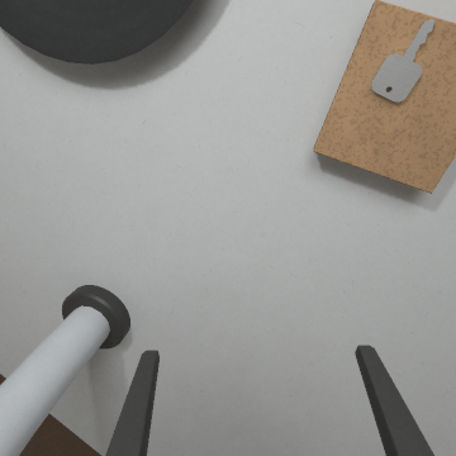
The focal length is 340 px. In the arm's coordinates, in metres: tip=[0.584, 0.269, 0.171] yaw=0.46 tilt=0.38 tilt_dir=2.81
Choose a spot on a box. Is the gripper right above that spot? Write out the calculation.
Box: pixel (430, 107)
Going straight down, the gripper lands at: (302, 173)
Gap right in the picture ≈ 0.086 m
Gap up in the picture ≈ 0.059 m
Picture right, in the arm's axes = (cos(yaw), sin(yaw)) = (cos(0.46), sin(0.46)) = (0.896, 0.444)
Picture up, in the arm's axes = (-sin(yaw), cos(yaw)) = (-0.444, 0.896)
Move = gap right * picture right + gap up * picture up = 0.086 * (0.896, 0.444) + 0.059 * (-0.444, 0.896) = (0.051, 0.091) m
Target = tip + move = (0.584, 0.269) + (0.051, 0.091) = (0.635, 0.360) m
Distance to move = sqrt(0.051^2 + 0.091^2) = 0.104 m
Lined up (within 0.02 m)? 0.104 >= 0.02, so no
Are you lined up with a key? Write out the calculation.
Key: pixel (400, 69)
Going straight down, the gripper lands at: (302, 173)
Gap right in the picture ≈ 0.063 m
Gap up in the picture ≈ 0.084 m
Picture right, in the arm's axes = (cos(yaw), sin(yaw)) = (cos(0.46), sin(0.46)) = (0.896, 0.444)
Picture up, in the arm's axes = (-sin(yaw), cos(yaw)) = (-0.444, 0.896)
Move = gap right * picture right + gap up * picture up = 0.063 * (0.896, 0.444) + 0.084 * (-0.444, 0.896) = (0.019, 0.103) m
Target = tip + move = (0.584, 0.269) + (0.019, 0.103) = (0.603, 0.372) m
Distance to move = sqrt(0.019^2 + 0.103^2) = 0.105 m
Lined up (within 0.02 m)? 0.105 >= 0.02, so no
